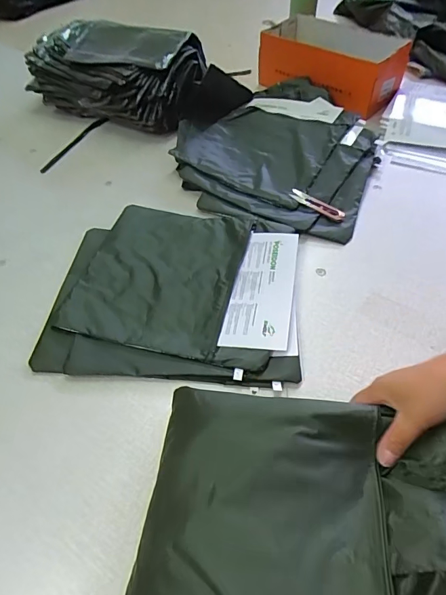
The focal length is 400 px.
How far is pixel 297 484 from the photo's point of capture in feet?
1.164

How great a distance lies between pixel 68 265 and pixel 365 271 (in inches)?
18.26

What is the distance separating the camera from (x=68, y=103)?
0.884 meters

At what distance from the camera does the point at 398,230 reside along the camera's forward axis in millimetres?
674

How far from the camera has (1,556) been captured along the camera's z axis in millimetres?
385

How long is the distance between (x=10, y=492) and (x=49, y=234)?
16.50 inches

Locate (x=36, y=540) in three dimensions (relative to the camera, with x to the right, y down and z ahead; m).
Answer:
(-0.183, 0.239, 0.393)

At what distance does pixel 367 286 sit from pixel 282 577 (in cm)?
39.8

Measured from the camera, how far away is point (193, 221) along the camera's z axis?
2.213 feet

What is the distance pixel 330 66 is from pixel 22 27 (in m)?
0.974

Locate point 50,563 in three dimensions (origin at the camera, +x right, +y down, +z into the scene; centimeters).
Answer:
(-16.4, 25.3, 38.0)

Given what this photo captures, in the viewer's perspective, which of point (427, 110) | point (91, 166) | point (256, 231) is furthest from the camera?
point (427, 110)

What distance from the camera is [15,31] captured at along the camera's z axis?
1228mm

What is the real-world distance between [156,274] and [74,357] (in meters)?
0.169

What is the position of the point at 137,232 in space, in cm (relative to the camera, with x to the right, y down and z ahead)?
(-13.7, -10.5, 64.4)

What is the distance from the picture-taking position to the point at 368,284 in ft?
1.927

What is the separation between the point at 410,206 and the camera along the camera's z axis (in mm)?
714

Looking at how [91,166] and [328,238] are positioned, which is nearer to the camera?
[328,238]

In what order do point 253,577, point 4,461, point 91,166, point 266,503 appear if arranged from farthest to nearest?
point 91,166
point 4,461
point 266,503
point 253,577

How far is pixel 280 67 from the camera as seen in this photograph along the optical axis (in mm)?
943

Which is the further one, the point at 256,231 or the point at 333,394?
the point at 256,231

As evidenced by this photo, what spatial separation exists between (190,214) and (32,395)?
1.224 feet

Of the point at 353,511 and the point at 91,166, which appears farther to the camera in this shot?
the point at 91,166
